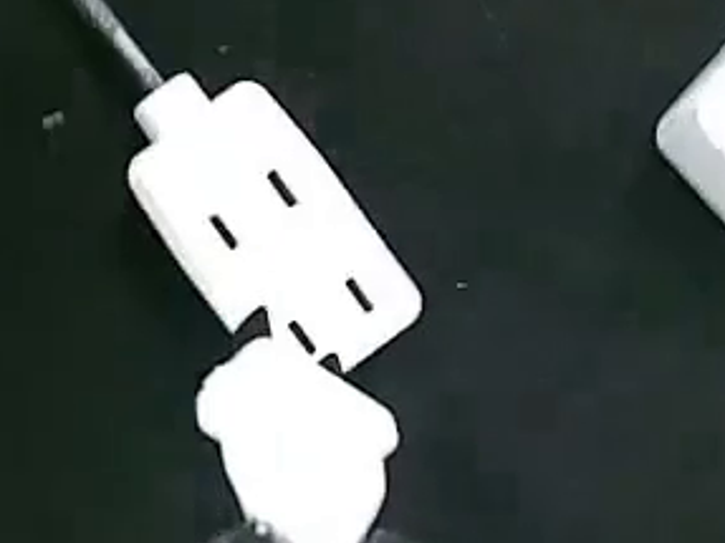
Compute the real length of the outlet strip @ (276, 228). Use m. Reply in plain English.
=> Judging from the image, the outlet strip @ (276, 228) is about 0.057 metres long.
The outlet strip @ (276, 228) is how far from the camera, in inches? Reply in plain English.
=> In camera coordinates, the outlet strip @ (276, 228) has a depth of 7.5 inches.
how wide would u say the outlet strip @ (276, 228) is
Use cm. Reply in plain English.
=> To fit around the outlet strip @ (276, 228), the fingers should spread 3.0 centimetres.
